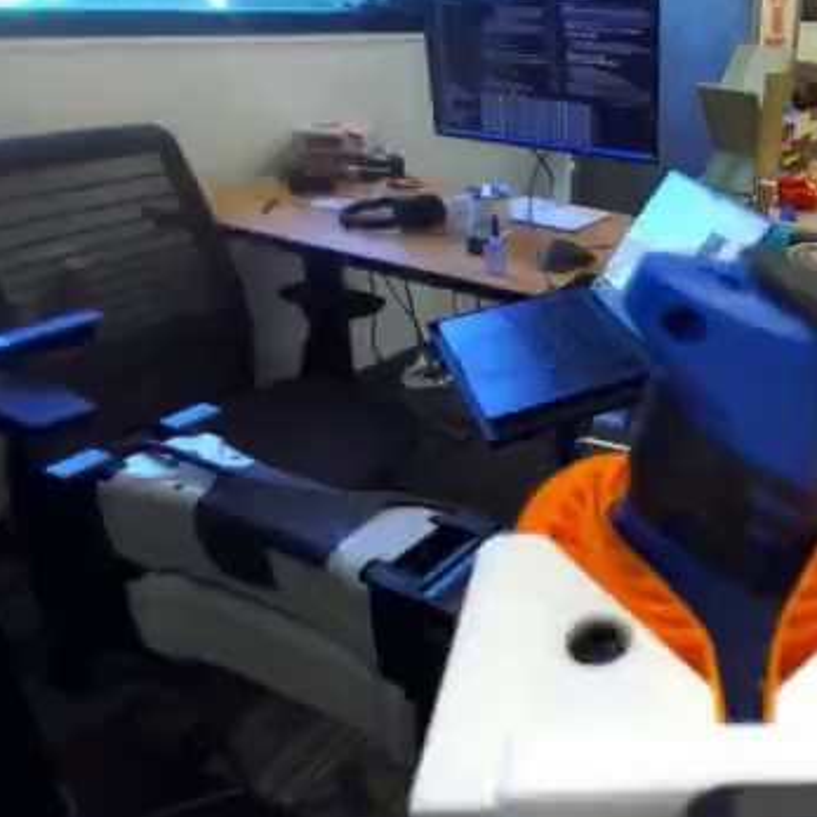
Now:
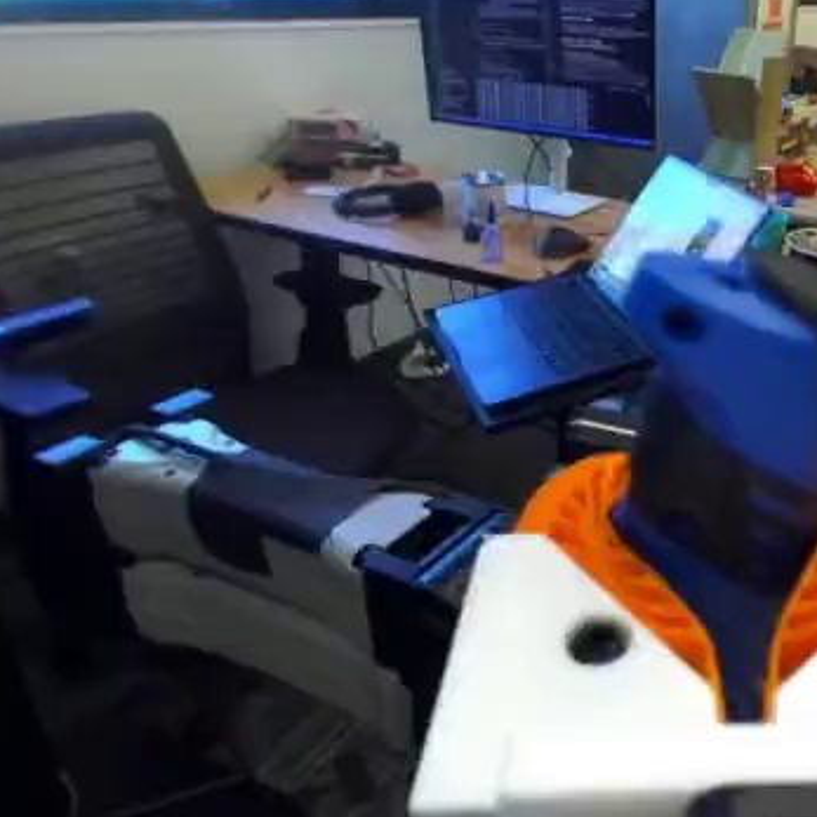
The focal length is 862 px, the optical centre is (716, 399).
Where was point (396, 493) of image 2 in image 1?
[402, 508]
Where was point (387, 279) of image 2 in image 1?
[390, 291]
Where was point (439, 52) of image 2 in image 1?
[444, 67]
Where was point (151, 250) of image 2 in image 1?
[157, 262]
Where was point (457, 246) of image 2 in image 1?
[461, 258]
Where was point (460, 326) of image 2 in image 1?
[463, 338]
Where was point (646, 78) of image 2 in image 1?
[649, 94]
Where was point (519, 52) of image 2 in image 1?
[524, 68]
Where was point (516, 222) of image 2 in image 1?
[520, 235]
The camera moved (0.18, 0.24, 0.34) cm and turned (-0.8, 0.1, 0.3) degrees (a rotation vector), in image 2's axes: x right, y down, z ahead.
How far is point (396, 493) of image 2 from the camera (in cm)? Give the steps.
In image 1: (402, 508)
Lens distortion: small
Corrected for the turn = (402, 508) rotated by (0.8, -0.1, -0.3) degrees = (401, 498)
Disparity in x = 401 - 396 = 5 px, too small to triangulate
Depth by eye: about 43.0 cm
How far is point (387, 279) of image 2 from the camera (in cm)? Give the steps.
In image 1: (390, 291)
Lens distortion: small
Corrected for the turn = (390, 291) rotated by (0.8, -0.1, -0.3) degrees = (387, 280)
Disparity in y = 280 - 279 = 1 px, too small to triangulate
Depth by eye: about 292.1 cm
